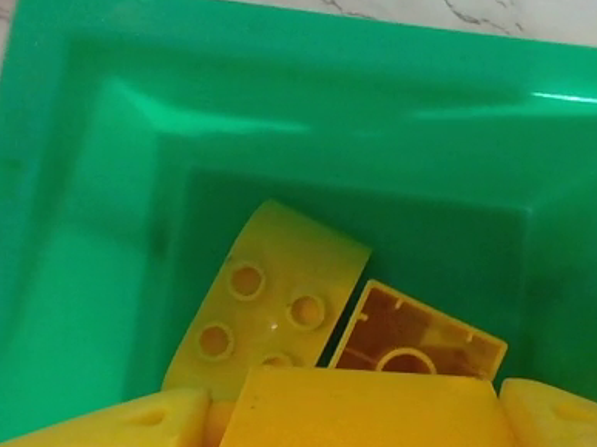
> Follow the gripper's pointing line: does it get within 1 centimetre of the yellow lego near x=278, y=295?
No.
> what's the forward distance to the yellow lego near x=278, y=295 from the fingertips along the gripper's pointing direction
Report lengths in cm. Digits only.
5.0
